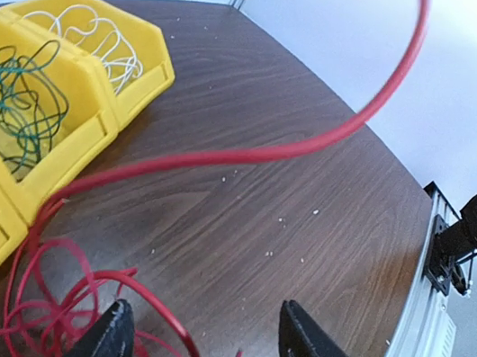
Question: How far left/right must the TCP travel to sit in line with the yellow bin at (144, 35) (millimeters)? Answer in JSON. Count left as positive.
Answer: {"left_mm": 70}

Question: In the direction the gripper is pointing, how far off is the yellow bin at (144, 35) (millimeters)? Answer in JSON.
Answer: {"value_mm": 284}

